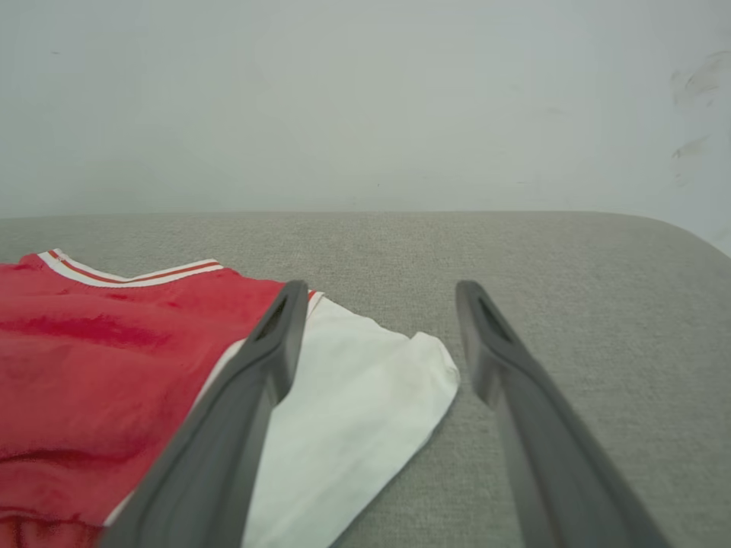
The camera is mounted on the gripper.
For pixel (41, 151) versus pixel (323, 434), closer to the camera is pixel (323, 434).
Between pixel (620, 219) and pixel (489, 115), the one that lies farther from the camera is pixel (489, 115).
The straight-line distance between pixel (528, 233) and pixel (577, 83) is 26.0 cm.
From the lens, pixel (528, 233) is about 34.0 cm away.
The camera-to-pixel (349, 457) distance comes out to 16.8 cm.
